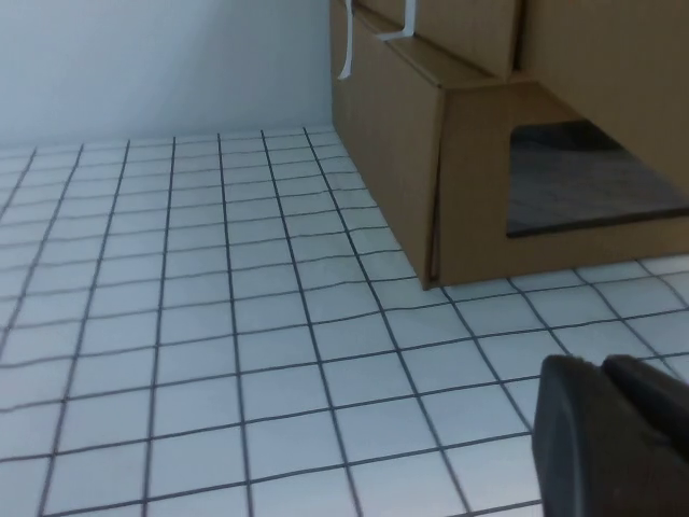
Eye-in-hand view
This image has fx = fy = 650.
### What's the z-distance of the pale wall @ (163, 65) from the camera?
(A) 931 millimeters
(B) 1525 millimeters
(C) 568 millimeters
C

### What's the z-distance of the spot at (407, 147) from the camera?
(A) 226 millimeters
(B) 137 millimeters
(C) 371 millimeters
C

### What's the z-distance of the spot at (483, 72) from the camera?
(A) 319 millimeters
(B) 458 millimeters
A

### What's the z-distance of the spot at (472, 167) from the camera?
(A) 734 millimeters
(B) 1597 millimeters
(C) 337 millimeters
C

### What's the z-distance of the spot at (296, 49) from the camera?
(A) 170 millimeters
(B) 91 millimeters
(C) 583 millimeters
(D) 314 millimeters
C

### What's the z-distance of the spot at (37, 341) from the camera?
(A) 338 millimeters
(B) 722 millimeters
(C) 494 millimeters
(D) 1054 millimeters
A

